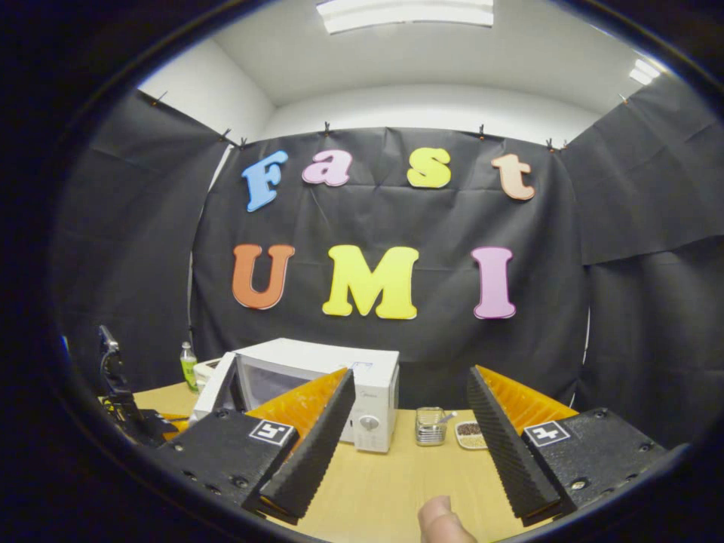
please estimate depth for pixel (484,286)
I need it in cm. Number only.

91.7

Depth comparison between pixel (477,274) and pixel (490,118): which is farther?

pixel (490,118)

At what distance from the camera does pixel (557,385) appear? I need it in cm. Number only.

73.1

